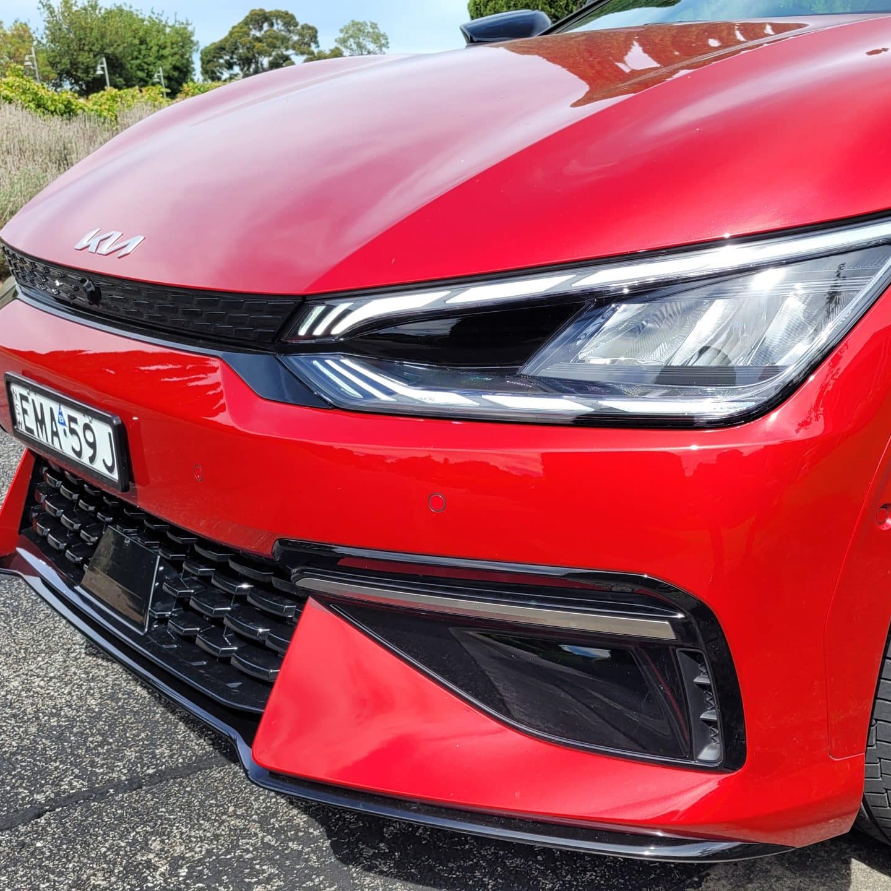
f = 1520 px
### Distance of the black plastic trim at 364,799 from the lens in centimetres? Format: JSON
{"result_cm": 196}

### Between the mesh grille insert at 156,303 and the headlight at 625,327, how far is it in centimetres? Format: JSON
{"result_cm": 74}

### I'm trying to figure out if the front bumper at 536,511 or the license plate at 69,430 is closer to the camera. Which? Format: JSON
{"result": "front bumper"}

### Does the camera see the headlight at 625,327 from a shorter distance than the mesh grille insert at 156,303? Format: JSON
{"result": true}

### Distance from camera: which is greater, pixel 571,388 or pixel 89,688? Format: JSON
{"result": "pixel 89,688"}

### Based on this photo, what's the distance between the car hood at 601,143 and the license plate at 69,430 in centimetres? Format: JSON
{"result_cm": 94}

